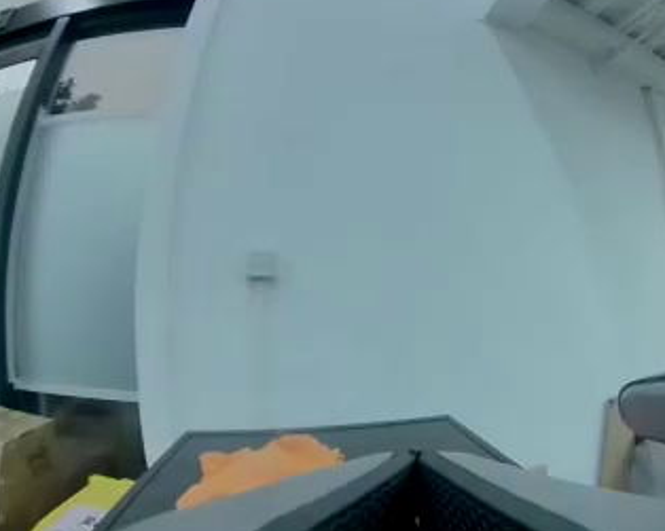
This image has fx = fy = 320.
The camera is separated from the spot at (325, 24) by 1.086 metres.
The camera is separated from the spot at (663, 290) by 1.024 metres.
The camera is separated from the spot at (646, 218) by 1.063 metres.
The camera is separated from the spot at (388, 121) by 1.044 metres.
